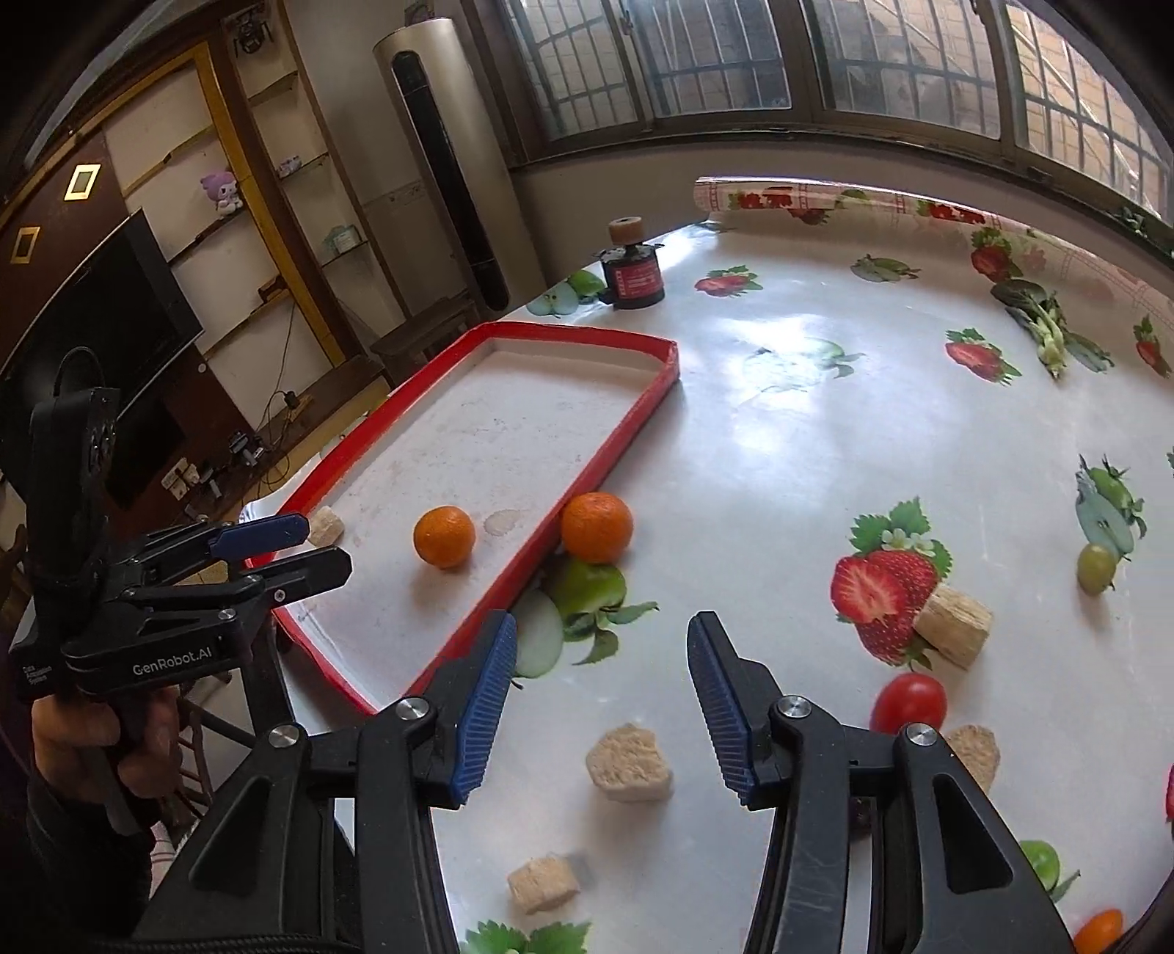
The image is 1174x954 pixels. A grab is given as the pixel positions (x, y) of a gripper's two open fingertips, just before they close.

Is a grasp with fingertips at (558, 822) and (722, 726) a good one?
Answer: Yes

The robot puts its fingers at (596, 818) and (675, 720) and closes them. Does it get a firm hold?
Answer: Yes

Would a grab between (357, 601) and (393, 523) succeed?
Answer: No

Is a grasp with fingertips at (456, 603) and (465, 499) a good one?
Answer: Yes

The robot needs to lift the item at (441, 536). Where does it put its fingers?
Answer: [[415, 580], [492, 518]]

